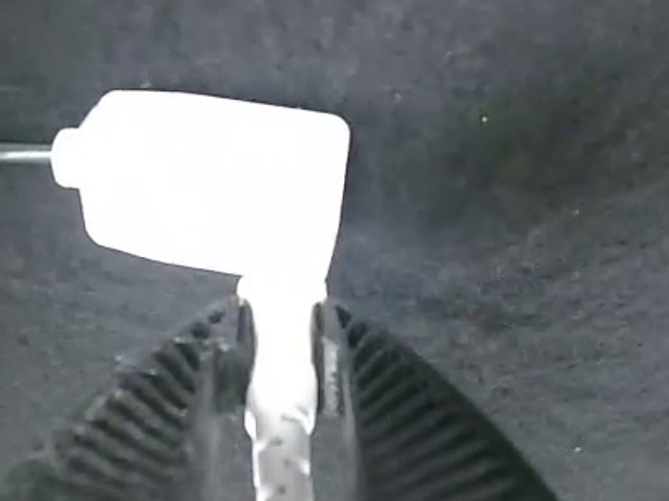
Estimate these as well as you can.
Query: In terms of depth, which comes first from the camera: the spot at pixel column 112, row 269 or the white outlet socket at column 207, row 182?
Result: The white outlet socket at column 207, row 182
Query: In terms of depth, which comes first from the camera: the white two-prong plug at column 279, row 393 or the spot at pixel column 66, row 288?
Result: The white two-prong plug at column 279, row 393
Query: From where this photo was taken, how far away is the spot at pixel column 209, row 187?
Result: 13.7 centimetres
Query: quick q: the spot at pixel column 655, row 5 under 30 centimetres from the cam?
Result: Yes
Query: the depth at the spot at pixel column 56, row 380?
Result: 20.2 centimetres
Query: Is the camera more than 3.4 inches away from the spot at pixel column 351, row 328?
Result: Yes
